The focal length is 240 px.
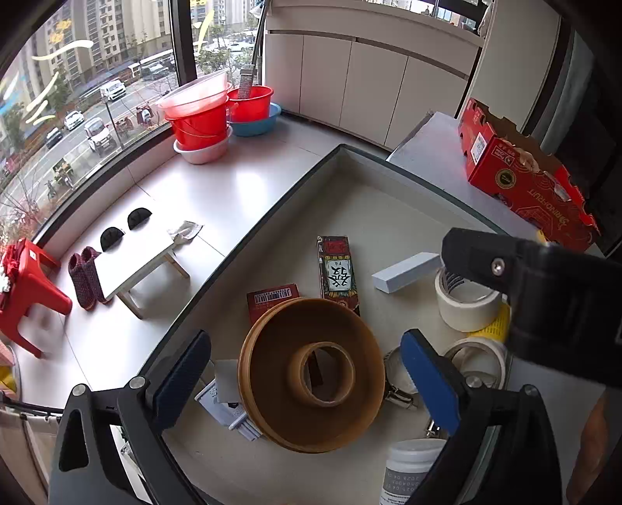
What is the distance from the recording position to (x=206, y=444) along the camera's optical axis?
0.353 ft

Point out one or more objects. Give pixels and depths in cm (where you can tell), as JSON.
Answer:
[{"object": "shallow tray", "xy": [388, 202], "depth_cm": 22.2}, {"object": "large brown tape roll", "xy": [311, 373]}, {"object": "red barcoded packet", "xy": [272, 297], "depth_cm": 15.1}]

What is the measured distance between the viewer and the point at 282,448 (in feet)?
0.37

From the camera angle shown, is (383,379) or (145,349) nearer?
(383,379)

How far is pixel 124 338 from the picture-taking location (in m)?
0.62

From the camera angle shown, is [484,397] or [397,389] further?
[397,389]

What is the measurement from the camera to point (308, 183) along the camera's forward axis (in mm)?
190

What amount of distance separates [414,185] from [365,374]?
0.18 metres

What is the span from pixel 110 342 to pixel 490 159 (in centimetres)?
109.3

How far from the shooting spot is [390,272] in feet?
0.53

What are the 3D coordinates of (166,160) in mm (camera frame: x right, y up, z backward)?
(-800, 606, -1119)

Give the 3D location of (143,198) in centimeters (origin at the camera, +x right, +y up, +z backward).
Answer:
(-80.8, 33.2, -95.9)

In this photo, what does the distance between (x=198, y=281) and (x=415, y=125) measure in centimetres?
118.3

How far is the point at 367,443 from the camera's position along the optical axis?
0.12 meters

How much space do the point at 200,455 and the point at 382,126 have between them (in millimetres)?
1360

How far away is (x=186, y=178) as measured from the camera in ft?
3.40

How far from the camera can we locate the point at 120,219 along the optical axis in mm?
888

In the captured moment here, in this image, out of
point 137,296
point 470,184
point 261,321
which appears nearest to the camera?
point 261,321
